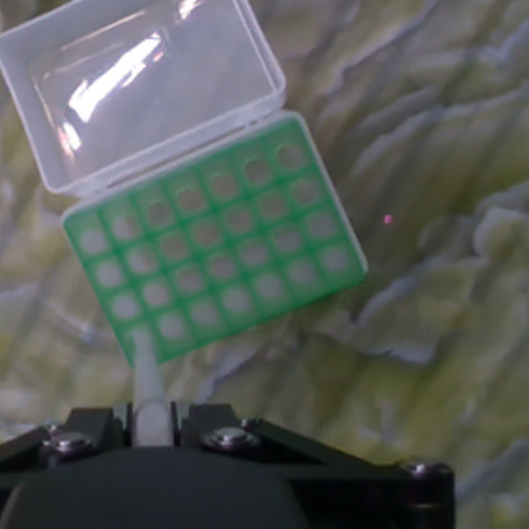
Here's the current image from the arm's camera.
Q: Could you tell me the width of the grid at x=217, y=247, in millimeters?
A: Somewhere near 84 mm.
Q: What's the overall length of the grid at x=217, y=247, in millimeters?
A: Approximately 121 mm.
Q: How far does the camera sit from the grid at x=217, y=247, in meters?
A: 0.398 m or so.
